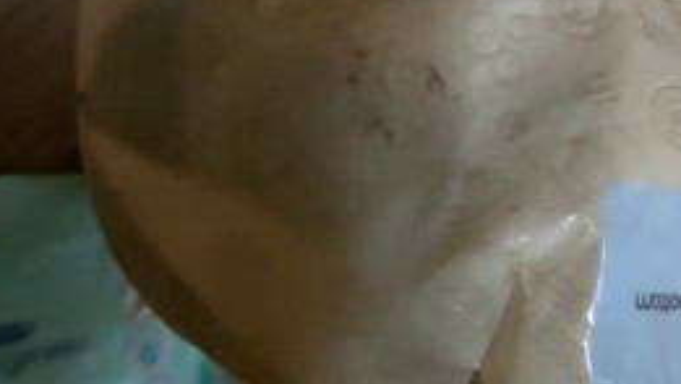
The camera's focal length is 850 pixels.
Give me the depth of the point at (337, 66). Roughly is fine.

8 centimetres

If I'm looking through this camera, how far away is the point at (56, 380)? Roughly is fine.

24 centimetres

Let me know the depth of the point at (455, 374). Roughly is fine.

7 centimetres

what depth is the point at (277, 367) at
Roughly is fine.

8 centimetres

